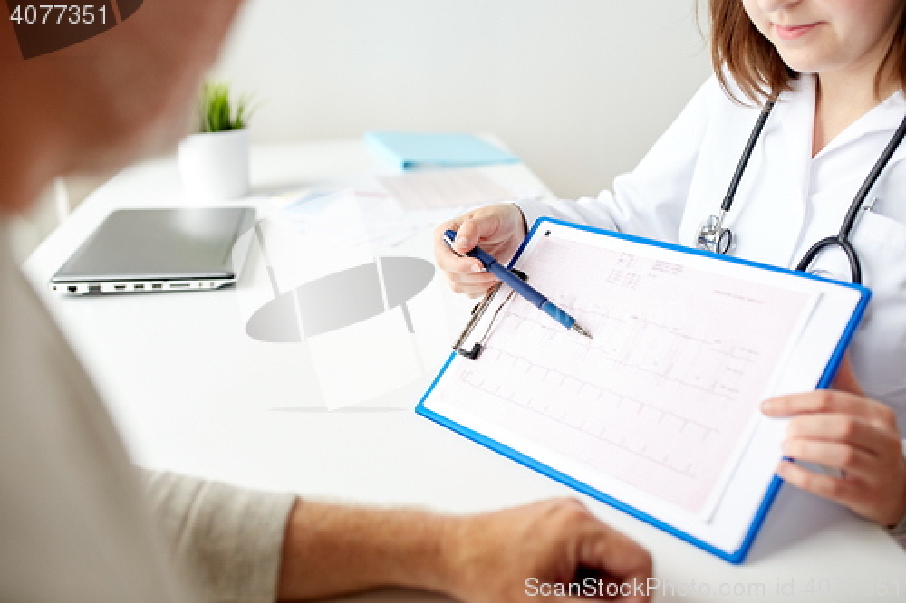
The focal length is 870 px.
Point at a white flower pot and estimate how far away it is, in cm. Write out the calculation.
Location: (214, 165)
Endpoints: (187, 198), (245, 129)
Apparent span = √((245 - 187)² + (198 - 129)²) = 90 px
Actual span ≈ 14.9 cm
Depth = focal length · actual span / apparent span = 870 · 14.9 / 90 = 144.0 cm
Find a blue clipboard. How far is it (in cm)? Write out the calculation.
Location: (604, 497)
Endpoints: (419, 413), (843, 355)
Apparent span = √((843 - 419)² + (413 - 355)²) = 428 px
Actual span ≈ 34.3 cm
Depth = focal length · actual span / apparent span = 870 · 34.3 / 428 = 69.7 cm
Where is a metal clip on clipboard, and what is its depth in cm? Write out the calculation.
Location: (479, 319)
Endpoints: (461, 355), (515, 268)
Apparent span = √((515 - 461)² + (355 - 268)²) = 102 px
Actual span ≈ 10.7 cm
Depth = focal length · actual span / apparent span = 870 · 10.7 / 102 = 91.3 cm
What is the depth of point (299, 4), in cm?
187.4
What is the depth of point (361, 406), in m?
0.862
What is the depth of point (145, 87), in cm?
53.0
